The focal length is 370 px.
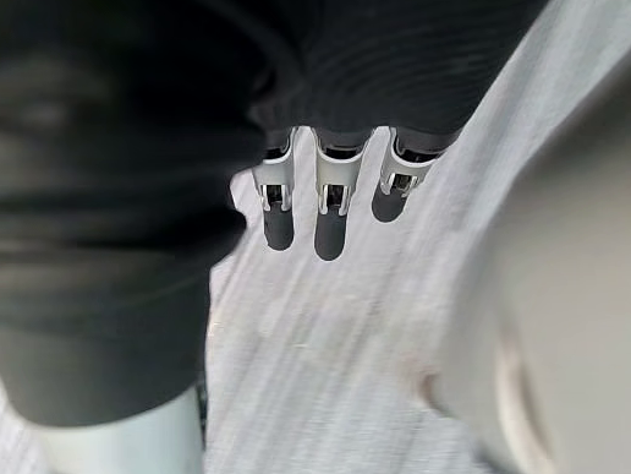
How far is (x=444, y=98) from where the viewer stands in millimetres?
78

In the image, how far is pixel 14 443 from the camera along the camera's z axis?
0.814 metres

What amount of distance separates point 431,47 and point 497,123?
62.1cm

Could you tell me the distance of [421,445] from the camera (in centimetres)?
49.8

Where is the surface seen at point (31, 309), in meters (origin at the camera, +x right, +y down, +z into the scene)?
(-0.035, 0.009, 0.044)

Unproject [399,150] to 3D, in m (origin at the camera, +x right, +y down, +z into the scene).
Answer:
(0.029, -0.031, 0.133)

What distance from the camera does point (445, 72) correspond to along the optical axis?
70 millimetres

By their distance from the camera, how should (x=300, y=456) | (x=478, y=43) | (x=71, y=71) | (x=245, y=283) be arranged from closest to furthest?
(x=71, y=71) → (x=478, y=43) → (x=300, y=456) → (x=245, y=283)

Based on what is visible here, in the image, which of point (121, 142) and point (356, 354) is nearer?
point (121, 142)

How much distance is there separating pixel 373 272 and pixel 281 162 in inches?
19.41

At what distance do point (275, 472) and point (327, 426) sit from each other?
0.113 meters

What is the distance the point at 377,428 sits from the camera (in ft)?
1.722

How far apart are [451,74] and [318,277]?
1.871ft

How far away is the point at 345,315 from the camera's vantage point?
23.38 inches

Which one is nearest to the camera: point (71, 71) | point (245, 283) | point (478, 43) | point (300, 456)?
point (71, 71)

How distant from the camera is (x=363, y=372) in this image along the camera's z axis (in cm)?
55.5

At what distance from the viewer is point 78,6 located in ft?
0.113

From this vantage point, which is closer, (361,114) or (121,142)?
(121,142)

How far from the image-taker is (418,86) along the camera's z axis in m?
0.073

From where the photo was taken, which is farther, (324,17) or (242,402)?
(242,402)

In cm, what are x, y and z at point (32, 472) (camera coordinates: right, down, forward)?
(-63.0, 52.3, 76.1)

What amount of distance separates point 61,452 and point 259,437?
2.017 feet

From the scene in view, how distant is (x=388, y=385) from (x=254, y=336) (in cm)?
24.5
